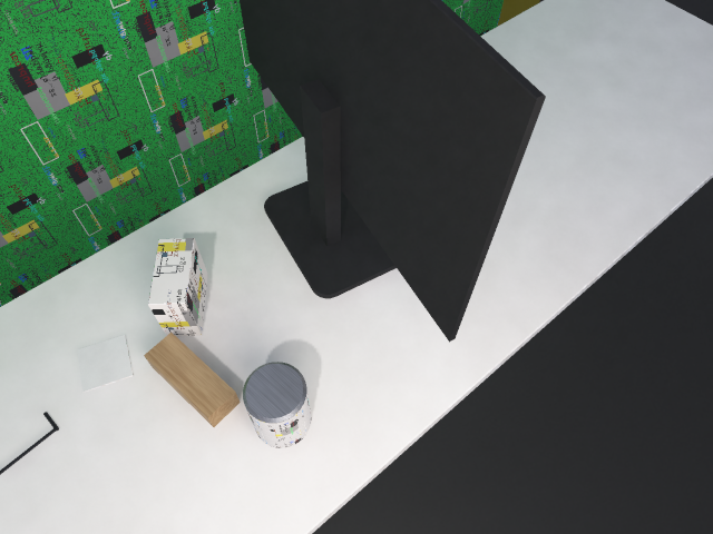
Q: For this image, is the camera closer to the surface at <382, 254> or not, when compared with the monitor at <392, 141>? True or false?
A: False.
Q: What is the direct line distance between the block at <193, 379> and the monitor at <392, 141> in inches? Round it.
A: 16 in.
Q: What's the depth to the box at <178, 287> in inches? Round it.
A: 29 in.
